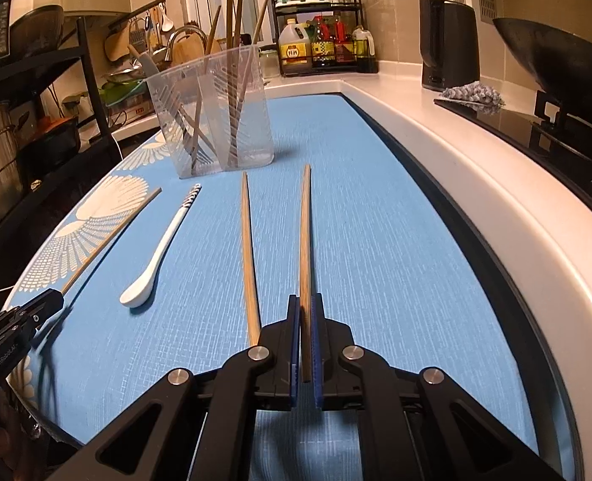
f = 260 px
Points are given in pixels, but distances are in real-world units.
Between the point at (235,314) and the point at (223,44), what's the distance? Around 137.0 cm, point to point.
Tell me if the point at (102,212) is nearer to the camera than 50 cm. Yes
The point at (378,399) is how far from the camera? 5.7 cm, roughly.
The point at (235,314) and the point at (244,216): which is further from the camera? The point at (244,216) is the farther one.
Which has the larger distance to the camera, the point at (289,307) or the point at (223,44)? That would be the point at (223,44).
